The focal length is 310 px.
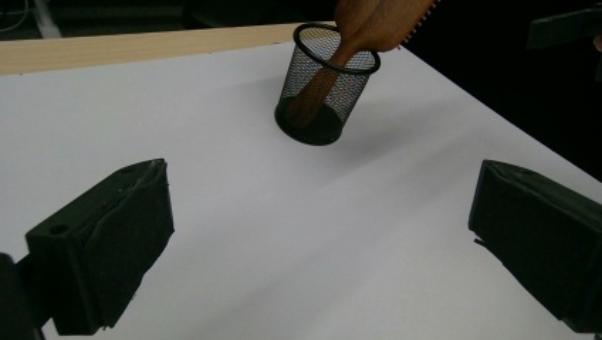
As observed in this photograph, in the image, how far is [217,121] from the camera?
0.33 m

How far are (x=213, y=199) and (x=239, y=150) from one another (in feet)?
0.21

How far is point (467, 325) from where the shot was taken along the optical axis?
0.25 meters

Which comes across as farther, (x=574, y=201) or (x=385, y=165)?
(x=385, y=165)

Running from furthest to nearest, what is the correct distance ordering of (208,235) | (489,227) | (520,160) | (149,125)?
(520,160)
(149,125)
(208,235)
(489,227)

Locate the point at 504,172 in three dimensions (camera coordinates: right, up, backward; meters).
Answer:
(0.052, 0.000, -0.078)

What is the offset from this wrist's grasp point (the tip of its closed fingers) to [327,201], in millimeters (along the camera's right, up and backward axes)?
(15, -28, -184)

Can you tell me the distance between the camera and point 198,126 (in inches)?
12.39

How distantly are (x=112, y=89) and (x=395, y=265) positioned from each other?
0.33 m

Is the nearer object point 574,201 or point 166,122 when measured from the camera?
point 574,201

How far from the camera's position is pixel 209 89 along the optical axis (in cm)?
35.9

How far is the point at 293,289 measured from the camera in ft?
0.75

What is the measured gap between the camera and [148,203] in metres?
0.07

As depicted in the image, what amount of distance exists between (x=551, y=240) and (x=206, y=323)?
0.20 meters

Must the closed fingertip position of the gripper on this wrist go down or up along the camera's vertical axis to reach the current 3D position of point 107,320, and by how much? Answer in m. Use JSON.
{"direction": "down", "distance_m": 0.028}

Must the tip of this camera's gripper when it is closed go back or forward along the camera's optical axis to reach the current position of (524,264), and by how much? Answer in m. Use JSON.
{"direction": "back", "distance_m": 0.039}

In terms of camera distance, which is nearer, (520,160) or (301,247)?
(301,247)

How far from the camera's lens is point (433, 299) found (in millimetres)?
258

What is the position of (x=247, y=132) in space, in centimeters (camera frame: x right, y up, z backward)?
(-5.7, 4.0, -33.0)

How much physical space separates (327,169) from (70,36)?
5.260 ft

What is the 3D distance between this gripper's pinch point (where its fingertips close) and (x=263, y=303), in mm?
145

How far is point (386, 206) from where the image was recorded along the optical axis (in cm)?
31.4

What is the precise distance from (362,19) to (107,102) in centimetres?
26.7

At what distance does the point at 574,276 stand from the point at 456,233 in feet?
0.92

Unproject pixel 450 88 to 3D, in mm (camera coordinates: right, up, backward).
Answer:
(267, 146, -548)

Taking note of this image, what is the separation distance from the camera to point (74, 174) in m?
0.24

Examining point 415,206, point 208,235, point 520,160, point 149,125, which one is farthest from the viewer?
point 520,160
